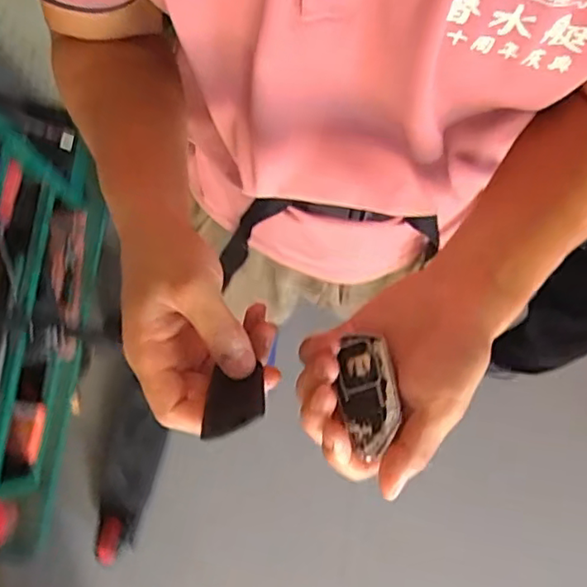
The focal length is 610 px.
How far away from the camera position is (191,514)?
151.6 centimetres

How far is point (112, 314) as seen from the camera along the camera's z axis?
5.074 feet

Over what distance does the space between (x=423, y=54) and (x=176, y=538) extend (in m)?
1.428

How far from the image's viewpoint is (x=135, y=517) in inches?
54.76

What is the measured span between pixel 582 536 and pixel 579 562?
6.4 centimetres

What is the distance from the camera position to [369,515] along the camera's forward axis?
60.11 inches

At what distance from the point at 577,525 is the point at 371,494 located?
505 millimetres

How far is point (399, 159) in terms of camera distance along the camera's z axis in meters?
0.446

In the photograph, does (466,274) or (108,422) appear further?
(108,422)

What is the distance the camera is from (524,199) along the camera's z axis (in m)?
0.403

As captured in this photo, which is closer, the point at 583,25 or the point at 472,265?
the point at 583,25

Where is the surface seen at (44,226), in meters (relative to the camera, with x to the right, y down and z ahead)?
(-0.515, -0.139, 1.250)

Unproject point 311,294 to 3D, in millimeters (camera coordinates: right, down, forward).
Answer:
(21, 1, 716)

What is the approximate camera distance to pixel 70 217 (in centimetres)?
132.9

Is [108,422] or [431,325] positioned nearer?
[431,325]

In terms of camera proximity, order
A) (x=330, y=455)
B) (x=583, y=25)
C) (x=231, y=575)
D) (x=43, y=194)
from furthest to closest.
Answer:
(x=231, y=575) > (x=43, y=194) > (x=330, y=455) > (x=583, y=25)

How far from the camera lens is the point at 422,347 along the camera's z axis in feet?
1.141

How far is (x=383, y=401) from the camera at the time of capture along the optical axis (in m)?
0.349

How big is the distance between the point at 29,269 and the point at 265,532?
2.777 feet

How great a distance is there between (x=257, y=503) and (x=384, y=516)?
12.82 inches

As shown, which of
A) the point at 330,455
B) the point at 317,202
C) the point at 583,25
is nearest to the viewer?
the point at 583,25

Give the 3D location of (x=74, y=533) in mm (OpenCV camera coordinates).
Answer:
(-514, 564, 1421)

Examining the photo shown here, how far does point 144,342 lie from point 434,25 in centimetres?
22.0
